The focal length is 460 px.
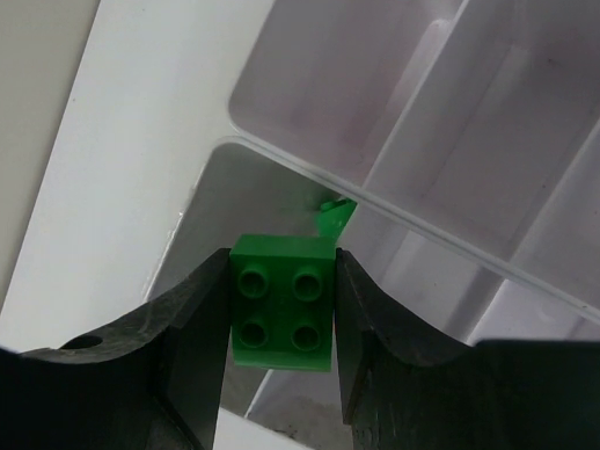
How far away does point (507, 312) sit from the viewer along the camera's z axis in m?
0.233

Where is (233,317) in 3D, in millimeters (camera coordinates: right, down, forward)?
(-20, 27, 137)

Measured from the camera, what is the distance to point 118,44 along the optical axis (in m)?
0.345

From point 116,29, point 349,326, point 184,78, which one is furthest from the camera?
point 116,29

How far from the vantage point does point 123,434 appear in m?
0.063

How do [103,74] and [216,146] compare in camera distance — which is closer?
[216,146]

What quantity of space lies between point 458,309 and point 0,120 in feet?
1.141

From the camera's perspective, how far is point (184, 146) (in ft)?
1.055

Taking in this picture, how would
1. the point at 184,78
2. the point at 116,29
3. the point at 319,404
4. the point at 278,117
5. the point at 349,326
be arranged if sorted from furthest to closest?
1. the point at 116,29
2. the point at 184,78
3. the point at 319,404
4. the point at 278,117
5. the point at 349,326

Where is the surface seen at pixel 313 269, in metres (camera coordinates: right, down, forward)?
(0.004, 0.013, 0.130)

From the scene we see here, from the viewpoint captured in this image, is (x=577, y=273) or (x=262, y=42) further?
(x=577, y=273)

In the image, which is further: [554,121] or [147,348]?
[554,121]

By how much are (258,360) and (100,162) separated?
0.912ft

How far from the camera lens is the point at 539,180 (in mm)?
225

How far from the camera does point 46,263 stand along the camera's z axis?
1.279 feet

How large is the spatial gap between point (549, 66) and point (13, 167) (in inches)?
15.23

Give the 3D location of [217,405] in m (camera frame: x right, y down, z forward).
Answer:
(-0.022, 0.047, 0.120)

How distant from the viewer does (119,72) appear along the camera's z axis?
34.5cm

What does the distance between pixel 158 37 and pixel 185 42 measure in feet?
0.088

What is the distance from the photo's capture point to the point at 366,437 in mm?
73

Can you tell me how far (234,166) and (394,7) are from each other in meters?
0.109

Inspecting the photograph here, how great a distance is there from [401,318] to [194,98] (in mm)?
266

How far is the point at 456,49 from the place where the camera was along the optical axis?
148mm
